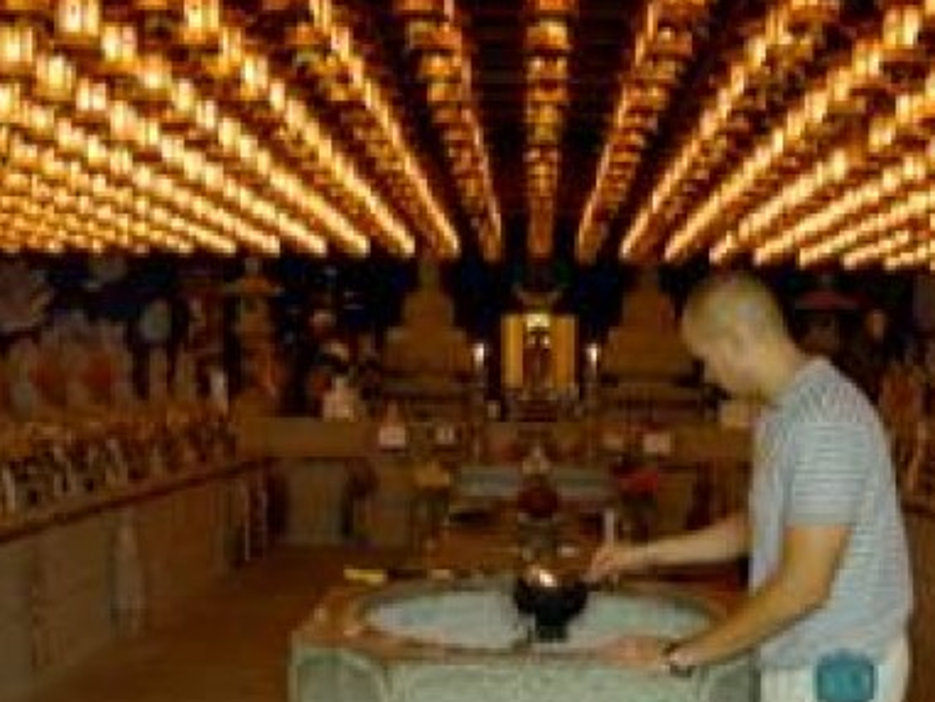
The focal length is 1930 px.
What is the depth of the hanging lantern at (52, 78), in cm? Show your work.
Edge pixels: (55, 54), (55, 103)
True size ≈ 28.0 cm
Size in the image = 103 - 54 = 49 px
Depth = focal length * true size / size in the image = 1930 * 28.0 / 49 = 1102.9 cm
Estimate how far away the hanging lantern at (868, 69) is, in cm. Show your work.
Edge pixels: (872, 41), (868, 90)
True size ≈ 29.1 cm
Size in the image = sqrt((872 - 868)^2 + (90 - 41)^2) = 49 px
Depth = focal length * true size / size in the image = 1930 * 29.1 / 49 = 1146.2 cm
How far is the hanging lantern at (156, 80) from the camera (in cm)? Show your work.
Edge pixels: (148, 52), (161, 103)
True size ≈ 31.0 cm
Size in the image = sqrt((161 - 148)^2 + (103 - 52)^2) = 53 px
Depth = focal length * true size / size in the image = 1930 * 31.0 / 53 = 1128.9 cm
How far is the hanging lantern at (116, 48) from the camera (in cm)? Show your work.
Edge pixels: (118, 21), (118, 76)
True size ≈ 29.7 cm
Size in the image = 76 - 21 = 55 px
Depth = focal length * true size / size in the image = 1930 * 29.7 / 55 = 1042.2 cm
